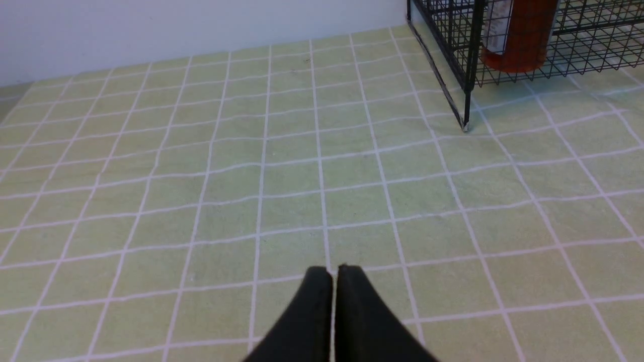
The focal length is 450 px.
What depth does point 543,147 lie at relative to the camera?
355 mm

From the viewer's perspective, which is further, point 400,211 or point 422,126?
point 422,126

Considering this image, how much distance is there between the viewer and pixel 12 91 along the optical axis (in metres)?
0.538

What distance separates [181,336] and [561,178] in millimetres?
277

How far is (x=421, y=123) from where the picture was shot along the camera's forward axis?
396 millimetres

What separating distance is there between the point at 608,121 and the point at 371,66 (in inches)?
8.92

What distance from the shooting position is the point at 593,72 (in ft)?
1.407

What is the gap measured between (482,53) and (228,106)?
0.797ft

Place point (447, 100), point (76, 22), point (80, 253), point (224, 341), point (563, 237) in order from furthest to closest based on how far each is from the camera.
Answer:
point (76, 22) > point (447, 100) > point (80, 253) > point (563, 237) > point (224, 341)

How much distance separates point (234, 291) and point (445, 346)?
128 mm

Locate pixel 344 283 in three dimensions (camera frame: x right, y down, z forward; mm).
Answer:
(5, 22, 103)

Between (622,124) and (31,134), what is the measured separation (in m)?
0.539

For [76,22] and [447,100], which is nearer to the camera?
[447,100]

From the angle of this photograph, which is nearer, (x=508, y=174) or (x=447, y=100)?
(x=508, y=174)

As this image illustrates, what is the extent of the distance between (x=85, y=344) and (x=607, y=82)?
46.0 cm

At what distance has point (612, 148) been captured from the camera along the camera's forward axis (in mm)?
346

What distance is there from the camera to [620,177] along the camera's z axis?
1.058 feet

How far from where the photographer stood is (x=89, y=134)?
0.443 meters

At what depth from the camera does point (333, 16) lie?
541 millimetres

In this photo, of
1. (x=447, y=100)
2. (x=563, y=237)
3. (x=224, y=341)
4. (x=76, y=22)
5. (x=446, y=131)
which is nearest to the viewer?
(x=224, y=341)

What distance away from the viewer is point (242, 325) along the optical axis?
265 millimetres

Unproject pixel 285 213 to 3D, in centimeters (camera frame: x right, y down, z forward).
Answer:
(-2.9, 2.0, 33.1)

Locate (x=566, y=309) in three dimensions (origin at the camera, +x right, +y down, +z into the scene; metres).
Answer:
(0.133, 0.068, 0.251)
